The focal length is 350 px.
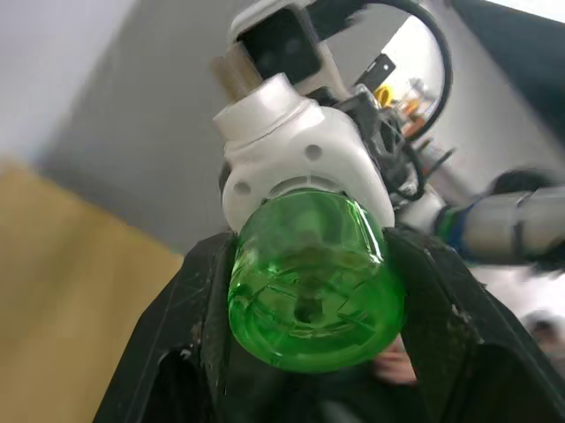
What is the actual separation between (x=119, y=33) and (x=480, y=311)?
595 millimetres

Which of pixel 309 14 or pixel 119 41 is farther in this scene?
pixel 119 41

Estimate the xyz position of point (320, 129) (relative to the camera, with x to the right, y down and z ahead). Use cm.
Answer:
(1.1, -2.4, 10.2)

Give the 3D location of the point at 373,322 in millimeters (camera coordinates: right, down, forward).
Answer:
(22, 27, 84)

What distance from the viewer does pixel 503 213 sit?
0.862ft

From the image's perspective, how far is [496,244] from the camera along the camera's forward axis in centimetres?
26.2

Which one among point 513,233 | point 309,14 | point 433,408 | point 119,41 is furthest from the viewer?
point 119,41

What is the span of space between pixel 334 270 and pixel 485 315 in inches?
1.20

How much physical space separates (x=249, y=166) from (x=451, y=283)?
6.4 cm

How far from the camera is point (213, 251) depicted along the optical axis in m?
0.084

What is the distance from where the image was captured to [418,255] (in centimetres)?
7.6

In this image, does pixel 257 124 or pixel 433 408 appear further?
pixel 257 124

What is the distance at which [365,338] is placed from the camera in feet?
0.282

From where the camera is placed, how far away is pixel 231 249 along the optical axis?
9.0 centimetres

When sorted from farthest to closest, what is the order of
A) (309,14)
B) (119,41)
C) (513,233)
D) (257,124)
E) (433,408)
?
(119,41)
(513,233)
(309,14)
(257,124)
(433,408)

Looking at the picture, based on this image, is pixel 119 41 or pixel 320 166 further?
pixel 119 41

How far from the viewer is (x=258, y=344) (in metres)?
0.087

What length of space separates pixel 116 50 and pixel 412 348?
58.5 cm

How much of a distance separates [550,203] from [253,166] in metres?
0.245

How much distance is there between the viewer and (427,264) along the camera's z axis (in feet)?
0.236

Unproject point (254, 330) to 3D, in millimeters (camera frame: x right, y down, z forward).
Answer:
(-7, 30, 86)

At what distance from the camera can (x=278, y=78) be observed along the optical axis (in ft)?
0.344

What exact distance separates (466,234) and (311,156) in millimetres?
226
